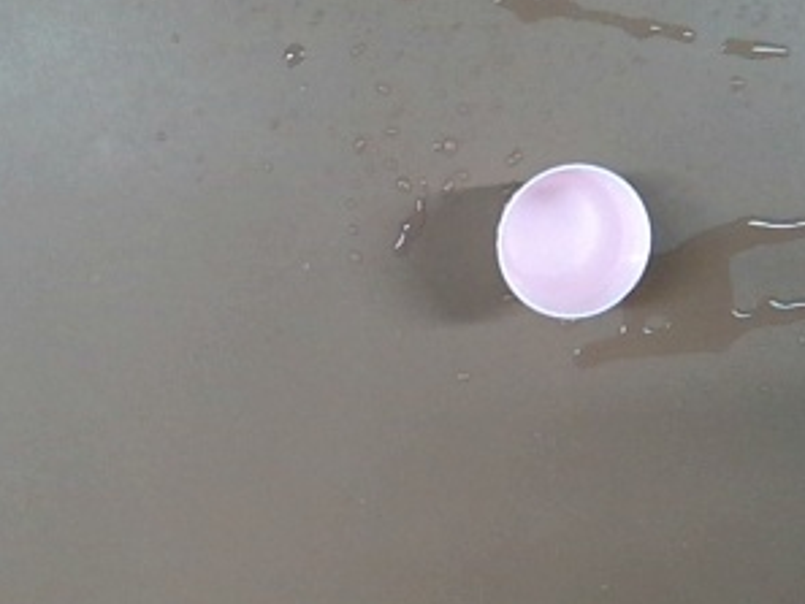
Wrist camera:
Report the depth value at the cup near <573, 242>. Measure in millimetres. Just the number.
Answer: 572
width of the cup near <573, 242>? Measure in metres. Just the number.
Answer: 0.082
